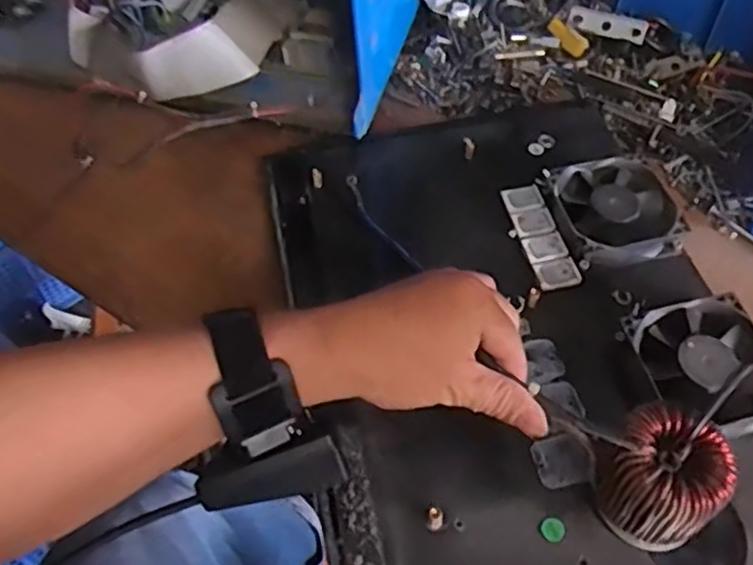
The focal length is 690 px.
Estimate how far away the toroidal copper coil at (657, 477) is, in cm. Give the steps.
Edges: (659, 402), (659, 553)
Actual size ≈ 7.8 cm
Apparent size = 553 - 402 = 151 px
Distance from the camera = focal length × actual size / apparent size = 690 × 7.8 / 151 = 35.6 cm
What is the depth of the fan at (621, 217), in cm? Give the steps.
Edges: (551, 210), (679, 210)
Actual size ≈ 9.2 cm
Apparent size = 679 - 551 = 128 px
Distance from the camera = focal length × actual size / apparent size = 690 × 9.2 / 128 = 49.6 cm
